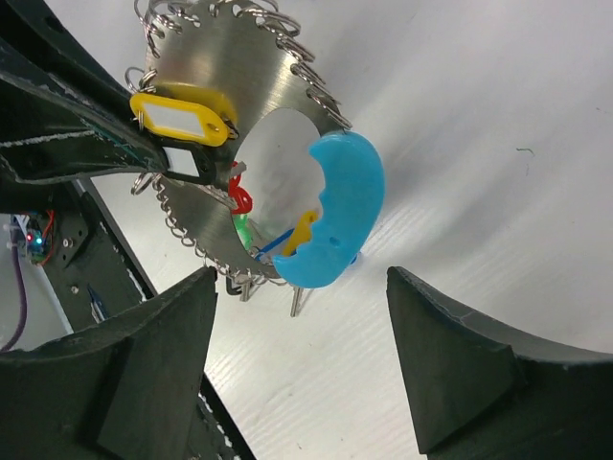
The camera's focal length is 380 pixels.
So how far away from us is the blue plastic handle at (351, 196) in this picture? Give it in centimetres.
16.1cm
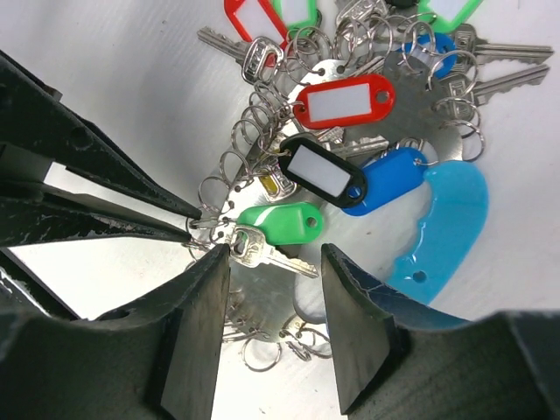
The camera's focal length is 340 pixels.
So how far away from us is the green tag at (286, 223) in this picture? Give it in centimetres.
18.3cm
